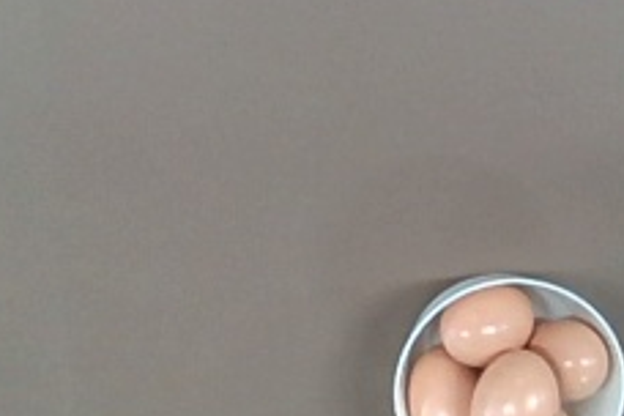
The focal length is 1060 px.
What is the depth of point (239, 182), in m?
0.56
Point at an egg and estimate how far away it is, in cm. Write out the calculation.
Position in the image: (491, 324)
Endpoints: (443, 346), (529, 303)
Size in pixels = √((529 − 443)² + (346 − 303)²) = 96 px
Actual size ≈ 4.9 cm
Depth = focal length × actual size ÷ size in pixels = 1060 × 4.9 ÷ 96 = 54.1 cm
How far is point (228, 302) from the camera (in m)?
0.57
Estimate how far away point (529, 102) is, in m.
0.56
